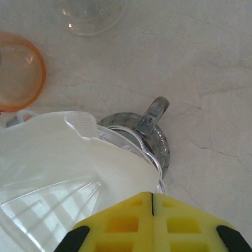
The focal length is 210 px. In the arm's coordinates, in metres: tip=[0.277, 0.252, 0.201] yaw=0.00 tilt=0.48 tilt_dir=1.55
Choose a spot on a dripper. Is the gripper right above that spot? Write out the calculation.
Dripper: pixel (41, 210)
Spot straight below the gripper: (151, 156)
Error right in the picture ≈ -0.072 m
Error up in the picture ≈ -0.017 m
Picture right, in the arm's axes = (cos(yaw), sin(yaw)) = (cos(0.00), sin(0.00)) = (1.000, 0.000)
Picture up, in the arm's axes = (-sin(yaw), cos(yaw)) = (0.000, 1.000)
Move = error right × picture right + error up × picture up = -0.072 × (1.000, 0.000) + (-0.017) × (0.000, 1.000) = (-0.072, -0.017) m
New position = tip + move = (0.277, 0.252) + (-0.072, -0.017) = (0.205, 0.235) m
Distance to move = √((-0.072)² + (-0.017)²) = 0.074 m
Lined up (within 0.02 m)? 0.074 ≥ 0.02, so no
